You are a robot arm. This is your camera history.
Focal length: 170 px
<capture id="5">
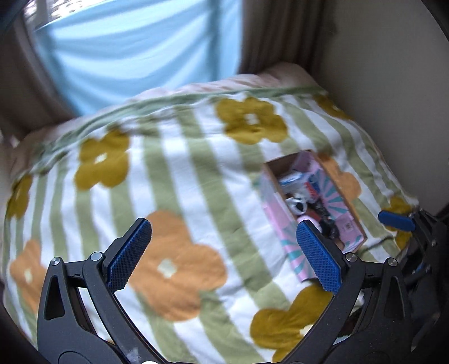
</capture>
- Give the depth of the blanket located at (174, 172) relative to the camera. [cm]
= 47.5
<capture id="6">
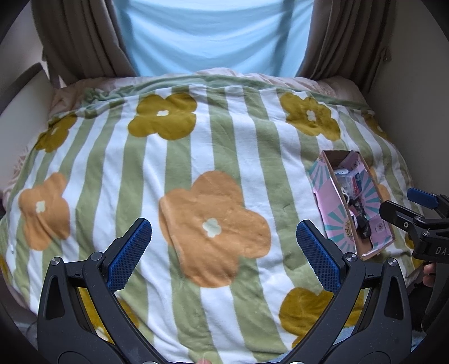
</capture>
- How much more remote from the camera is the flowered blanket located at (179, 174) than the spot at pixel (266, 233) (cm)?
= 8.2
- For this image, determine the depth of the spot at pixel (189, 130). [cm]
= 52.0
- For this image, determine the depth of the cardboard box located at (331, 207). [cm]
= 38.3
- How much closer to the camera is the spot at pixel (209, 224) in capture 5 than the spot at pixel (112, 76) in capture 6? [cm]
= 26.1
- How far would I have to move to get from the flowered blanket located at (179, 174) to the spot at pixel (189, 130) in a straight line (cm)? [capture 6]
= 15.1
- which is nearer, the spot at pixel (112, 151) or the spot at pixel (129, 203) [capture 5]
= spot at pixel (129, 203)
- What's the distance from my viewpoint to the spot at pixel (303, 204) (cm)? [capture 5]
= 43.2
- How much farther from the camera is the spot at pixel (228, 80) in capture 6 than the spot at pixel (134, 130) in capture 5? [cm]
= 9.8
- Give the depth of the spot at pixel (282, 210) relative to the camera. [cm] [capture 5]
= 38.3
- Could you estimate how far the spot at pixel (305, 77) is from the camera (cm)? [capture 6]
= 83.5
